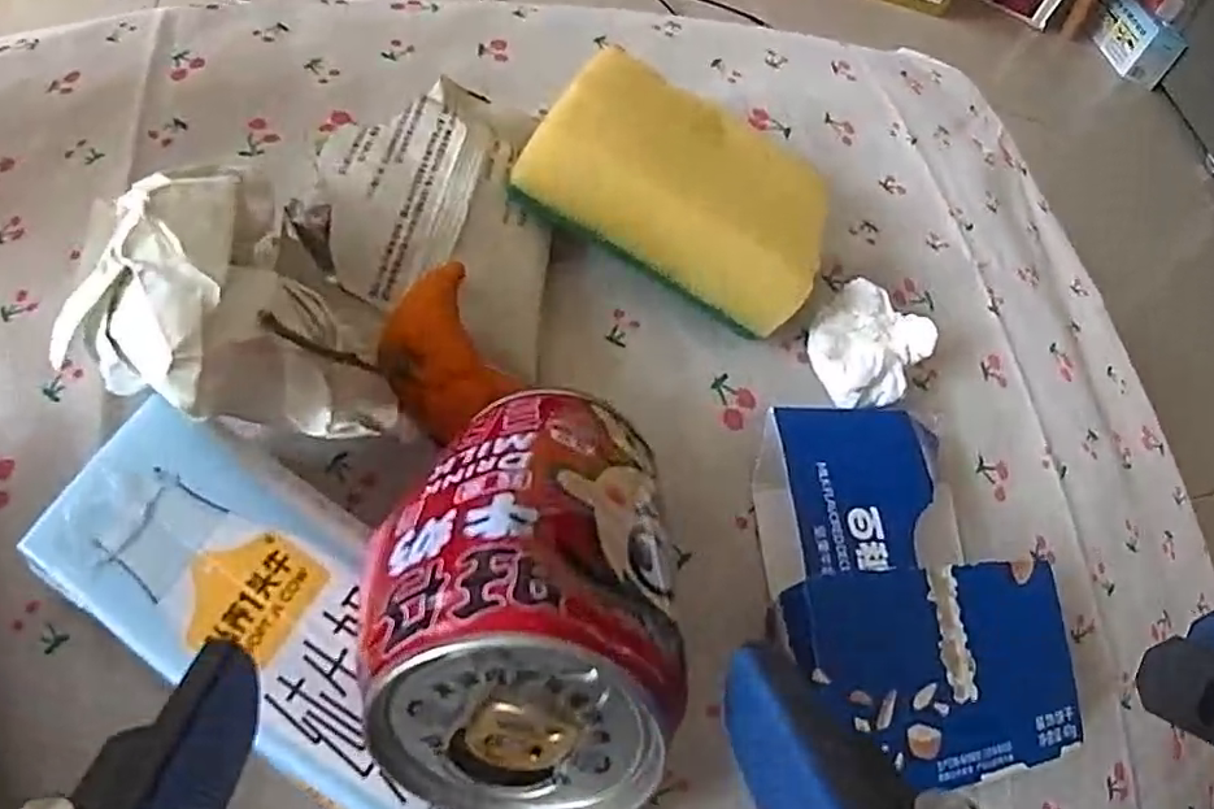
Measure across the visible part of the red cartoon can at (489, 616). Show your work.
Real size: about 4.9 cm
Endpoints: (361, 626), (671, 602)
Apparent size = sqrt((671 - 361)^2 + (626 - 602)^2) = 311 px
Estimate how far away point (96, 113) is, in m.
0.223
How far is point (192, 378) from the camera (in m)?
0.135
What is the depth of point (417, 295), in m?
0.184
